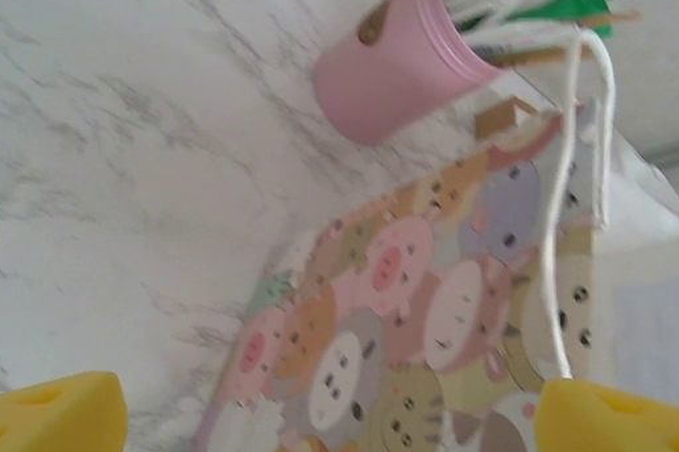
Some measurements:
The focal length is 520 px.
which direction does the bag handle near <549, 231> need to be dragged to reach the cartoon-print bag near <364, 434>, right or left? left
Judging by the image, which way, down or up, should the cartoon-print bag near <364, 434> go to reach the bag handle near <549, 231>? up
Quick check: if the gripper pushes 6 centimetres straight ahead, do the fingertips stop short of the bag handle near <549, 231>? yep
